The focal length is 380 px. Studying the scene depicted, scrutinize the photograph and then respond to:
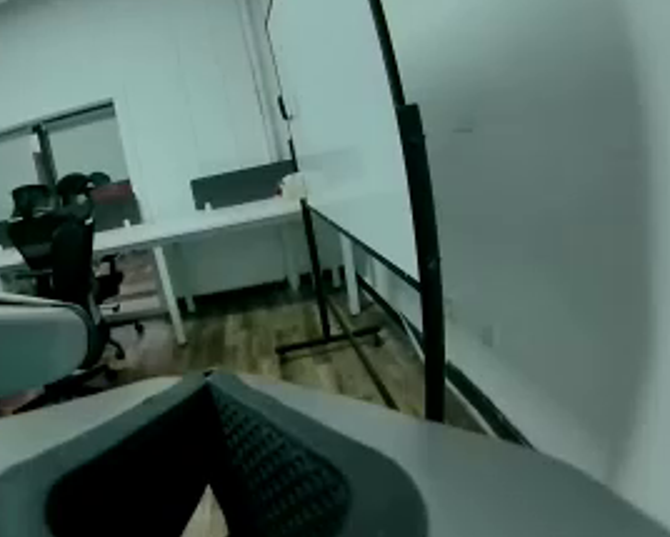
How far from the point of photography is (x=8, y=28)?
72.44 inches

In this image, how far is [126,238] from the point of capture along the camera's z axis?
7.057ft

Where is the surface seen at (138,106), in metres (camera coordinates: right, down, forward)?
(-1.415, -1.194, 2.358)

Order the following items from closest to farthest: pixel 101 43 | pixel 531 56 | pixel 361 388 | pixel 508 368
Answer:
pixel 531 56 < pixel 508 368 < pixel 361 388 < pixel 101 43

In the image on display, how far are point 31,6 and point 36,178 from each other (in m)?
1.48

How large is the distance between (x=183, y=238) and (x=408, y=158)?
6.009ft

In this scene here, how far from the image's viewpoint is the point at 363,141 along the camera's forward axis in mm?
787

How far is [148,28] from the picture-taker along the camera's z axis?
2191 mm

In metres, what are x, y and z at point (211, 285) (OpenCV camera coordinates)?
(-0.942, 0.158, 2.870)

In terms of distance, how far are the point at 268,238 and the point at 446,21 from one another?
2.07 meters

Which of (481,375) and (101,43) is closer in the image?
(481,375)

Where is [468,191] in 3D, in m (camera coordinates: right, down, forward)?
(0.453, -0.244, 1.293)

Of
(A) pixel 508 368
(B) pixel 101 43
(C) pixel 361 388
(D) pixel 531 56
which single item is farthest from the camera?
(B) pixel 101 43

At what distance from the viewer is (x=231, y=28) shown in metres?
2.36

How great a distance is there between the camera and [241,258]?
2860 mm

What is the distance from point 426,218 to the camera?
627mm

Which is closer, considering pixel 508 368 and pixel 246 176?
pixel 508 368

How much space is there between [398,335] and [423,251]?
1.57m

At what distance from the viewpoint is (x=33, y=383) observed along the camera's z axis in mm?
103

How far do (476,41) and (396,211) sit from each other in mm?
650

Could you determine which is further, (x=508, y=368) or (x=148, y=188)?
(x=148, y=188)

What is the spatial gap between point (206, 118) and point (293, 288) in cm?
146.4

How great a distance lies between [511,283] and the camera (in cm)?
119.9
